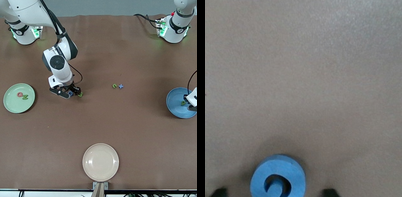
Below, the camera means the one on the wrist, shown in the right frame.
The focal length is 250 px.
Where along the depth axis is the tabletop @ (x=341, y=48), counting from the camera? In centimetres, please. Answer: 14.0 cm
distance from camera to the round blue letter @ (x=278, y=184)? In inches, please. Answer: 5.4 in
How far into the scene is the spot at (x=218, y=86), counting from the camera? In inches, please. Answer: 5.5 in
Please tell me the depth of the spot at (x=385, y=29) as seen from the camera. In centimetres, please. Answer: 14.0 cm
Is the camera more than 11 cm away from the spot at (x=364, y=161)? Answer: yes
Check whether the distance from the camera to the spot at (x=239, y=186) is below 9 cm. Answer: no
